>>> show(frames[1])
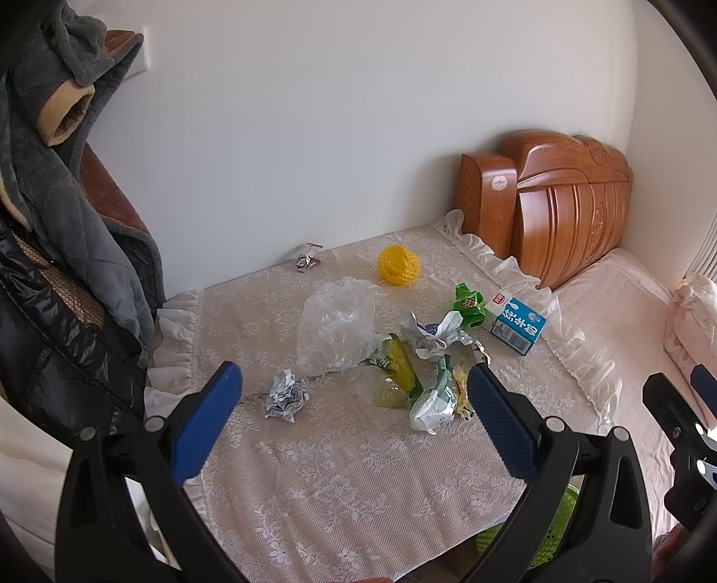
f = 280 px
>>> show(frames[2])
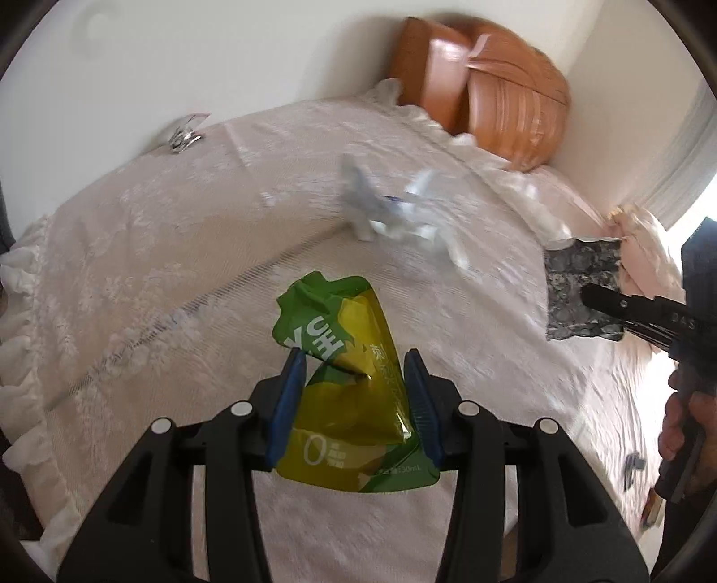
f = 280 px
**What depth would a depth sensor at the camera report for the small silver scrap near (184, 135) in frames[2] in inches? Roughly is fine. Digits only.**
10

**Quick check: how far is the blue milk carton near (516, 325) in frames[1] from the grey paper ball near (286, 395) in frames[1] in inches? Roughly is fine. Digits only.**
14

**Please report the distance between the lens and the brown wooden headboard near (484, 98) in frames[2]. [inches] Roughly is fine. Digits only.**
18

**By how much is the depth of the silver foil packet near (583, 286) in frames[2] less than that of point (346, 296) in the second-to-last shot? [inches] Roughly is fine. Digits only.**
9

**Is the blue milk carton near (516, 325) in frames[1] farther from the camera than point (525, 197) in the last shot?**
Yes

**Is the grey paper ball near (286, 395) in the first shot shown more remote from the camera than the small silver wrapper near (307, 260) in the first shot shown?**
No

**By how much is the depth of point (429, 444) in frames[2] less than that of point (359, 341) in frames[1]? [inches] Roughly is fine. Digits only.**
12

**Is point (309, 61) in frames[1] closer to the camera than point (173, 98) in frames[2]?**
No

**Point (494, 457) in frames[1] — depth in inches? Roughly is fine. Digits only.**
11

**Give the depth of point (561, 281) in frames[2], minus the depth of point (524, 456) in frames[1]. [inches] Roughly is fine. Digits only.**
4

